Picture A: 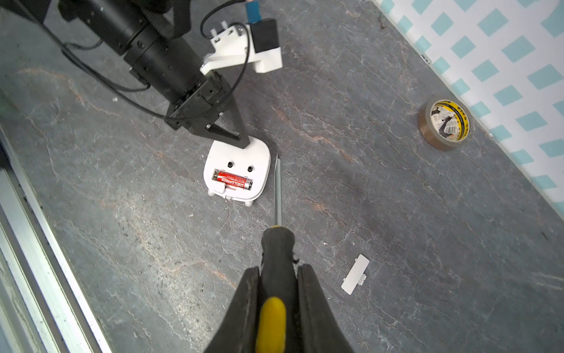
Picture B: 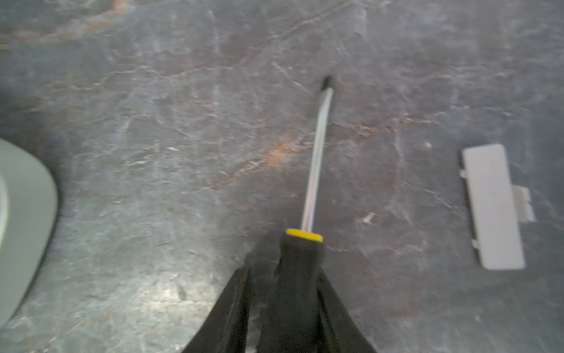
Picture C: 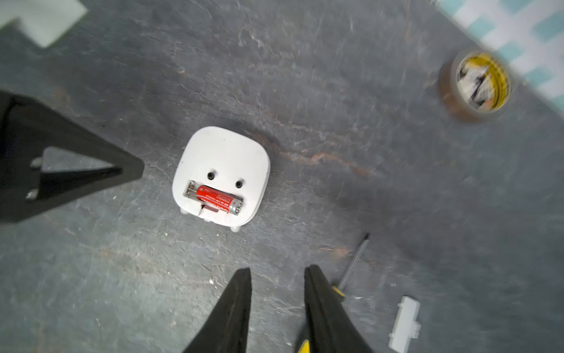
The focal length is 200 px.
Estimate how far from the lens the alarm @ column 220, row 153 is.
~0.205 metres.
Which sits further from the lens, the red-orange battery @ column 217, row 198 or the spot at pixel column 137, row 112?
The spot at pixel column 137, row 112.
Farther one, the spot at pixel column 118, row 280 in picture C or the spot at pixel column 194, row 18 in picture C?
The spot at pixel column 194, row 18 in picture C.
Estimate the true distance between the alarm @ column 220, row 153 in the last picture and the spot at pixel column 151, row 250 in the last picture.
~0.129 metres.
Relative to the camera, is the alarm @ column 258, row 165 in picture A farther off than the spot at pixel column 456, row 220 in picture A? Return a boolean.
False
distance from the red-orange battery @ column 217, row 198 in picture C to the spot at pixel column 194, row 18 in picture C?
~0.229 metres.
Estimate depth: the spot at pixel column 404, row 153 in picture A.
~0.371 metres.
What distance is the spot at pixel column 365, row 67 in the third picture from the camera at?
~0.281 metres.
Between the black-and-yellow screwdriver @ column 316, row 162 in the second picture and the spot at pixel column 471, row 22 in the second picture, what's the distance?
~0.110 metres.
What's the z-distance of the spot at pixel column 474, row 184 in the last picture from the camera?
~0.276 metres.
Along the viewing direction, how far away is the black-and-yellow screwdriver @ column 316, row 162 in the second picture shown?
~0.101 metres.
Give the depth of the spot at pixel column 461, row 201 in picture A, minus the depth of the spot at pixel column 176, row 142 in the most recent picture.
0.124 metres.
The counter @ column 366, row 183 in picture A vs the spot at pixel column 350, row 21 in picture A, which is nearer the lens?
The counter @ column 366, row 183 in picture A.
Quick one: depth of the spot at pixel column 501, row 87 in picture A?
~0.388 metres.
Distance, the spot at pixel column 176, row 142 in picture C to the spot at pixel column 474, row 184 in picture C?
~0.403 metres.
